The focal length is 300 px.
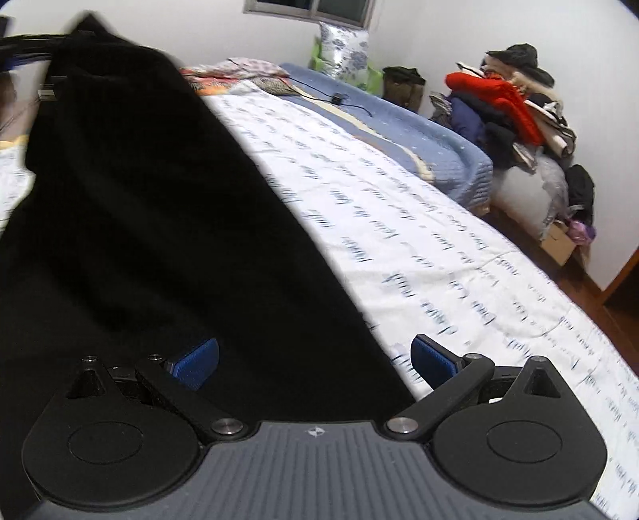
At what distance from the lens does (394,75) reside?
2.224 meters

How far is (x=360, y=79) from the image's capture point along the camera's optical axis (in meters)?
2.008

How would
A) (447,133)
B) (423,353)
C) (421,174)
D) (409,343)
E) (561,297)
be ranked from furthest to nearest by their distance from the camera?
1. (447,133)
2. (421,174)
3. (561,297)
4. (409,343)
5. (423,353)

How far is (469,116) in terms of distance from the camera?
1353 millimetres

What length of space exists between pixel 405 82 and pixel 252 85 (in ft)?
6.868

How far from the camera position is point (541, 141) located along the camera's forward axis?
130.0 centimetres

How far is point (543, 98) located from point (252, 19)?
2075mm

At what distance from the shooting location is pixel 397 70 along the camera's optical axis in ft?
7.383

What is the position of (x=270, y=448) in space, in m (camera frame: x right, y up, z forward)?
(-0.009, -0.034, 0.050)

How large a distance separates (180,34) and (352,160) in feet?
6.572

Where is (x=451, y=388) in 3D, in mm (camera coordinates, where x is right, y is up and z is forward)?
(36, -32, 70)

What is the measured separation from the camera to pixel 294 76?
1220mm

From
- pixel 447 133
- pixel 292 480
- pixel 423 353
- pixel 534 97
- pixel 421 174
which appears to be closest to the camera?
pixel 292 480

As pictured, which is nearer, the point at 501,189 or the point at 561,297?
the point at 561,297

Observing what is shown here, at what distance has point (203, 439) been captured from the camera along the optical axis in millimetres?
55

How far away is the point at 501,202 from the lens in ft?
4.850

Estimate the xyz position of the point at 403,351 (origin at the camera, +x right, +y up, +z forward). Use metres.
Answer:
(0.074, -0.071, 0.244)

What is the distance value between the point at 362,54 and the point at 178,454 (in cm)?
257.4

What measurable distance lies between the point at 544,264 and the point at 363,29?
2.381 m

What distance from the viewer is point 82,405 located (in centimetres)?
5.1

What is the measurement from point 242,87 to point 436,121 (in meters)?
1.319

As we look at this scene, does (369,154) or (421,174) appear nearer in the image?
(369,154)
